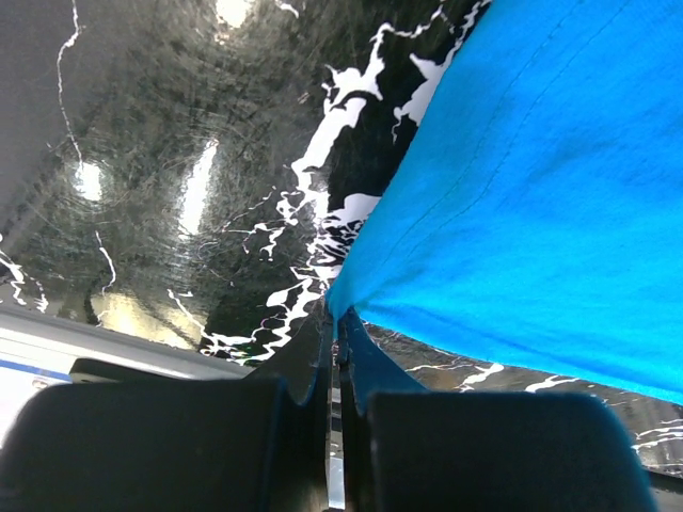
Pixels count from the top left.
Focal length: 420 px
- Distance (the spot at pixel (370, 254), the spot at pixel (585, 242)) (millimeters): 63
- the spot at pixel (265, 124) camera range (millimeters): 103
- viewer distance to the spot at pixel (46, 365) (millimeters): 262
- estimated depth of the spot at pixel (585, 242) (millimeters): 117
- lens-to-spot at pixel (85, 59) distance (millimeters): 93
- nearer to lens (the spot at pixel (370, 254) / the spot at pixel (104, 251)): spot at pixel (370, 254)
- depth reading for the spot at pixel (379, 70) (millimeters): 89
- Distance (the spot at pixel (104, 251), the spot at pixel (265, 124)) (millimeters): 94
